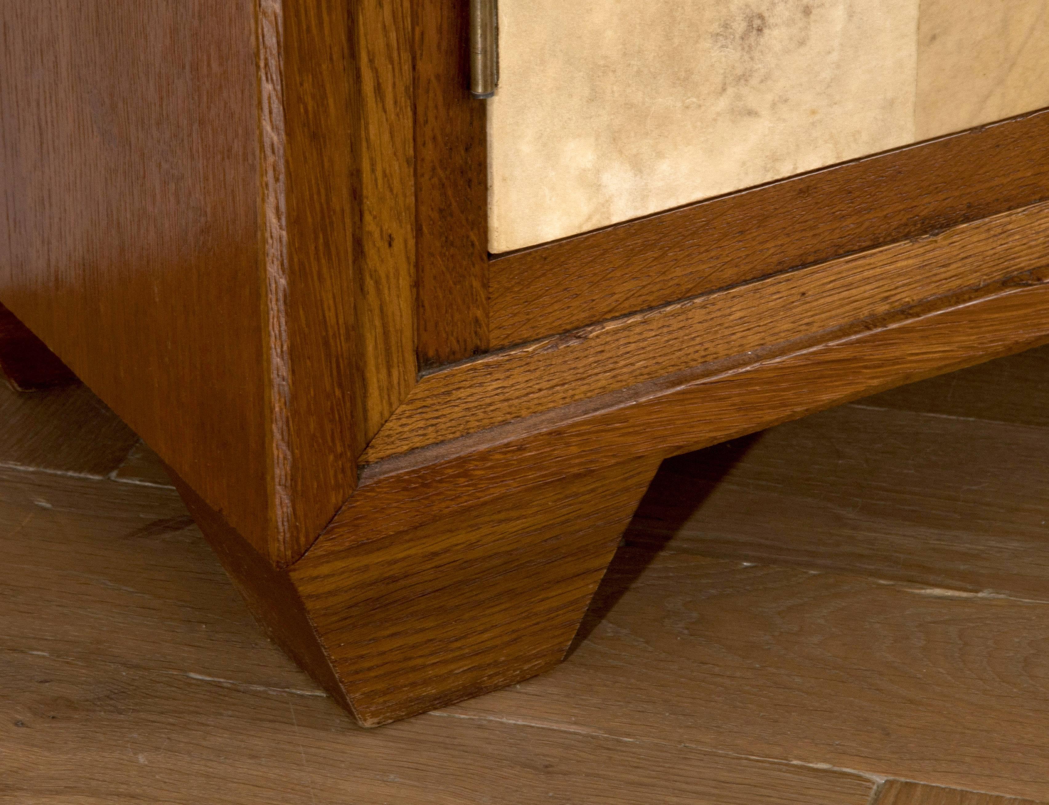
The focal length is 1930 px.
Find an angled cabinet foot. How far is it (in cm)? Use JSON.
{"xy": [439, 592], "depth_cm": 64.5}
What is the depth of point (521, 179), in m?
0.598
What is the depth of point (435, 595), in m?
0.645
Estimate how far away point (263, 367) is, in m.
0.566
